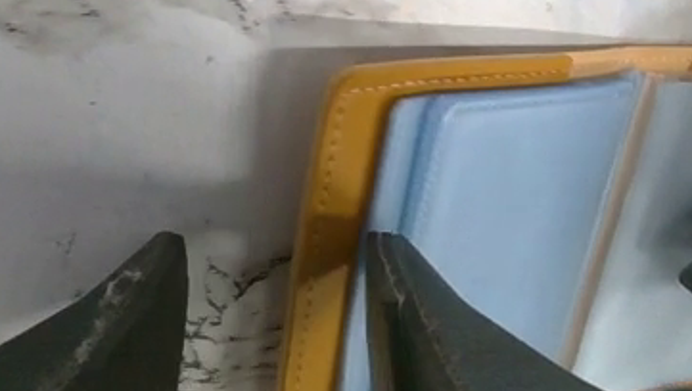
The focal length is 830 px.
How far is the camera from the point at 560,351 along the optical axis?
0.213 metres

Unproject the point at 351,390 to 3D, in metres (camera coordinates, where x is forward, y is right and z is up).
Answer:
(0.178, 0.001, -0.041)

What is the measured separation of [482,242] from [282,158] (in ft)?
0.165

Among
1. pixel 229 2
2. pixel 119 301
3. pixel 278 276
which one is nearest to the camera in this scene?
pixel 119 301

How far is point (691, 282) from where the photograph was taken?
0.207 m

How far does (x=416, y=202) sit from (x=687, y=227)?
0.301 feet

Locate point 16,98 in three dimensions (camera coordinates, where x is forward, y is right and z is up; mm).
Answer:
(126, -51, 15)

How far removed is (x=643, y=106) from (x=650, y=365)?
8.6 centimetres

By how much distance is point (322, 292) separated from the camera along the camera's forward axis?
16.4 cm

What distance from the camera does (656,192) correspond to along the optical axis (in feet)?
0.668

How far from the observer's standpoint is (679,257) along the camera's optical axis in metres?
0.220

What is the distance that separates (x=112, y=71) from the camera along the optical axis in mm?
131

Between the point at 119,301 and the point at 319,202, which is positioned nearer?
the point at 119,301

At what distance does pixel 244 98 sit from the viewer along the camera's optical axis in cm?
14.4

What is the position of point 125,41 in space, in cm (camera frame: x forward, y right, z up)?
(13.0, -3.5, 2.5)

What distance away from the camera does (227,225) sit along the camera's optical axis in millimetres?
155

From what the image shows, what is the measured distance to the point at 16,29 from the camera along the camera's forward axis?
121 mm

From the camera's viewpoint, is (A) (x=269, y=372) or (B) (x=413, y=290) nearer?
(B) (x=413, y=290)

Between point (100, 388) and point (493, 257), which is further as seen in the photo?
point (493, 257)

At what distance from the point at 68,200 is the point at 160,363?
0.038 metres

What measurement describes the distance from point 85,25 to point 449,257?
8.8cm

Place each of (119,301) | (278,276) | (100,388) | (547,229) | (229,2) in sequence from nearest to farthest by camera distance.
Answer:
(100,388)
(119,301)
(229,2)
(278,276)
(547,229)
